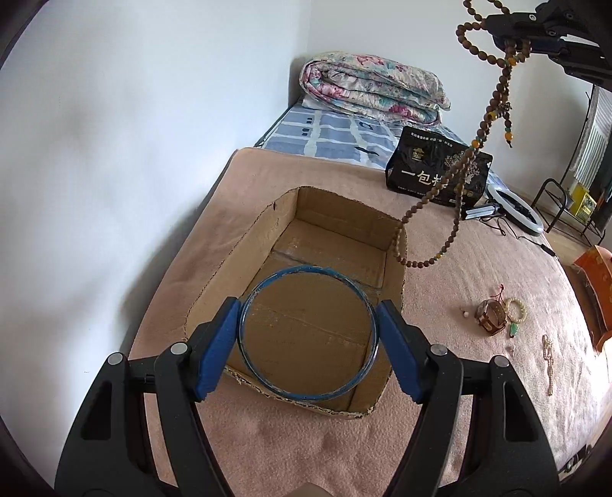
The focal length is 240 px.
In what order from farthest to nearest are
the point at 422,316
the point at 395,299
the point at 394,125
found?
the point at 394,125
the point at 422,316
the point at 395,299

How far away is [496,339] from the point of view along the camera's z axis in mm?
244

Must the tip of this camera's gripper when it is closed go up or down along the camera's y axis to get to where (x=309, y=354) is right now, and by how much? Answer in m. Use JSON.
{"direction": "down", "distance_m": 0.083}

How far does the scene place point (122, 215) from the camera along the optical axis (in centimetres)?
20.1

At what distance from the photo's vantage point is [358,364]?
0.221 metres

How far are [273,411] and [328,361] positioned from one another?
0.079m

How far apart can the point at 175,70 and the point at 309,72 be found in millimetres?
839

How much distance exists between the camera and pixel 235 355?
8.41 inches

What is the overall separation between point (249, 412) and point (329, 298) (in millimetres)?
162

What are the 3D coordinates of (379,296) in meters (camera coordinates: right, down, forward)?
(0.093, 0.070, 0.286)

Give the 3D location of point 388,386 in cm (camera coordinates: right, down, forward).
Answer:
(8.9, 15.8, 20.9)

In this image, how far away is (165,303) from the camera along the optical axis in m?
0.243

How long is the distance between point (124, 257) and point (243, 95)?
445 mm

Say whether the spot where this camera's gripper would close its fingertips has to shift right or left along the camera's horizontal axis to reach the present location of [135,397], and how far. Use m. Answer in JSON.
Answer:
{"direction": "left", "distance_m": 0.060}

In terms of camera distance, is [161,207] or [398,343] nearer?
[398,343]

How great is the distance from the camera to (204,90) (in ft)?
0.987

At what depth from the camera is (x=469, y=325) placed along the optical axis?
0.266 meters

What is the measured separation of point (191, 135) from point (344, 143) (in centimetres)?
49.7

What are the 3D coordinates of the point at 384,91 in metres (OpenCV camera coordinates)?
(0.363, -0.698, 0.895)

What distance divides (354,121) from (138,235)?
943mm

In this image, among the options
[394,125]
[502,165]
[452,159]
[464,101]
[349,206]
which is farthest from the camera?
[502,165]

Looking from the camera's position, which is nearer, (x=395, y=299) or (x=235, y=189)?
(x=395, y=299)

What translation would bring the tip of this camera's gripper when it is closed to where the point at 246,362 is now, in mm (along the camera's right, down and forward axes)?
(-29, 25, -28)

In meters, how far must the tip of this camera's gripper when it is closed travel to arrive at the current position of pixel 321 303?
0.148

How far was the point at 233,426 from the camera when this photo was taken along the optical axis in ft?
0.547

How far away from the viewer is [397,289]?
9.46 inches

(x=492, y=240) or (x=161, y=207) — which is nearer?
(x=161, y=207)
